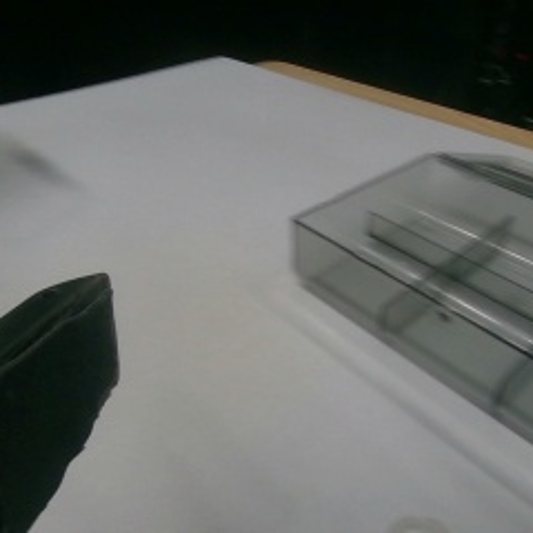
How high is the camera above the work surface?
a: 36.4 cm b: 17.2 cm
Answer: b: 17.2 cm
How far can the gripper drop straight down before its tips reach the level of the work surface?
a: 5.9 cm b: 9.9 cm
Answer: b: 9.9 cm
